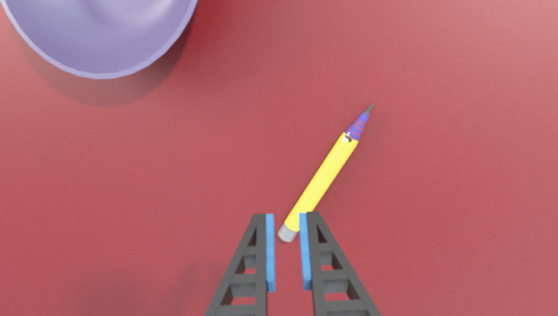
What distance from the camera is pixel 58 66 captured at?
0.766 ft

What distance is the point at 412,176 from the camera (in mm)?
229

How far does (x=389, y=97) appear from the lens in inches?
8.75

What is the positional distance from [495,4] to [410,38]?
0.043 m

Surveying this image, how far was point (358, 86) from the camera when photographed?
0.226m

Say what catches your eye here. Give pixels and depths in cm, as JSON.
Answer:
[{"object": "pen", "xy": [324, 176], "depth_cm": 23.2}]

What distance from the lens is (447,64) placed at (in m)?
0.211

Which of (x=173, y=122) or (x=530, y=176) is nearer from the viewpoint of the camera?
(x=530, y=176)

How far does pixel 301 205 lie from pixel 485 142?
4.27 inches

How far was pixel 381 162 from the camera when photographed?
23.1cm

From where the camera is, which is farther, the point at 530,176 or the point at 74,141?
the point at 74,141

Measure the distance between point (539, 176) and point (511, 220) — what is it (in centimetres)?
2.8

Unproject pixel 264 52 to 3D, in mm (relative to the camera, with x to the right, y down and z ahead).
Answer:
(-9, -63, 236)

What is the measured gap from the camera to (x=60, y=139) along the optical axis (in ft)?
0.950

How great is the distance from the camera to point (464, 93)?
0.212 meters

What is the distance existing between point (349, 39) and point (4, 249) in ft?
1.061

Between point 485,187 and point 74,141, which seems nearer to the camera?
point 485,187

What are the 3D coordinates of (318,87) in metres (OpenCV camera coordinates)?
(0.023, -0.041, 0.232)
